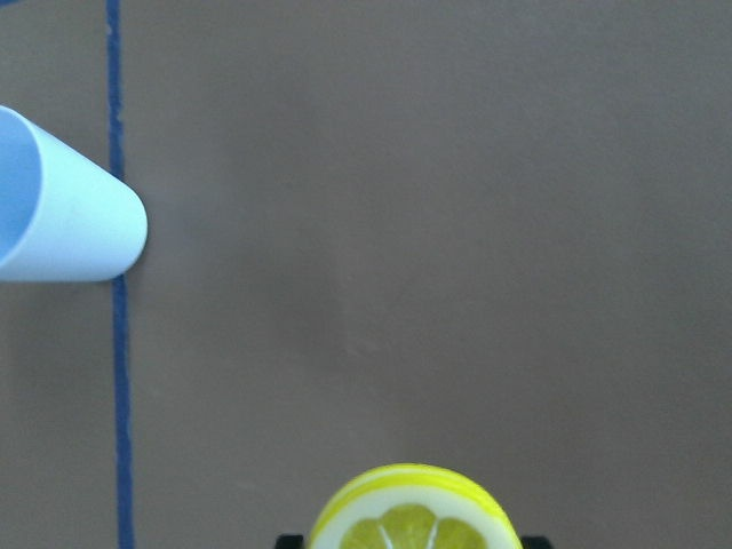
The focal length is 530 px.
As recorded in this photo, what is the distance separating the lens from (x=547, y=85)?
10.19 inches

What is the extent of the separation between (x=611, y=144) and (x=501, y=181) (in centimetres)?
5.2

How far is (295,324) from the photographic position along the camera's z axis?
272 millimetres

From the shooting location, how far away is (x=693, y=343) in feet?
0.751

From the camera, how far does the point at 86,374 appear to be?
0.296 metres

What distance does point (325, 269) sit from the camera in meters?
0.272

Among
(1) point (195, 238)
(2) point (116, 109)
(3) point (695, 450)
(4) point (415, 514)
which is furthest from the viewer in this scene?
(2) point (116, 109)

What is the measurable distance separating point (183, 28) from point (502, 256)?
0.753 ft

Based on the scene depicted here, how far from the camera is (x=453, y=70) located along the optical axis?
27.1cm

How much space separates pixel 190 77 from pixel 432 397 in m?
0.226

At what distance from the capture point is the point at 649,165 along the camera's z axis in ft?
0.798

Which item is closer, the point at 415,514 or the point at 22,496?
the point at 415,514

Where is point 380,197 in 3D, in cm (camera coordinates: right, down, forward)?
(0.7, -3.9, 27.1)

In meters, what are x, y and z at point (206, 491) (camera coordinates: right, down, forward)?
(-0.082, 0.112, 0.271)

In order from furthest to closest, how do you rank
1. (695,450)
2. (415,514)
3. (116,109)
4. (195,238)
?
1. (116,109)
2. (195,238)
3. (695,450)
4. (415,514)

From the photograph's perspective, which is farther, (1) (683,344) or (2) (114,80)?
(2) (114,80)

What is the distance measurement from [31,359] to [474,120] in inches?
11.09

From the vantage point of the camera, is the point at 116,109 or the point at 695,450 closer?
the point at 695,450

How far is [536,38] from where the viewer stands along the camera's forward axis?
26.3 cm

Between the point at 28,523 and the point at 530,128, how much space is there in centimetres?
34.2

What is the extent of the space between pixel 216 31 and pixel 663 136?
24.6cm

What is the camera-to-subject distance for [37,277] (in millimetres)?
240

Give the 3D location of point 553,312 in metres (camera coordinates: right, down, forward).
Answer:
(0.086, 0.018, 0.244)
